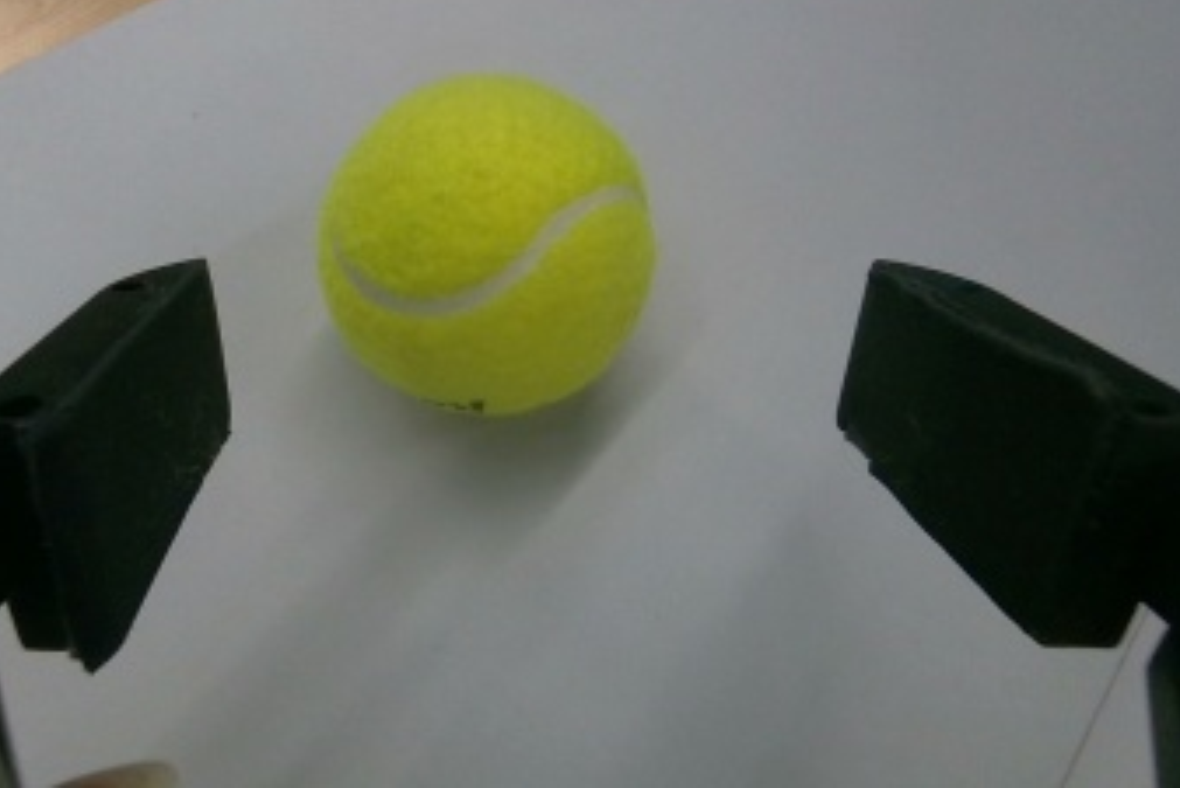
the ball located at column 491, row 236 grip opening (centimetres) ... 6.0
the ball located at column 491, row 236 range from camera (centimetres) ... 12.2
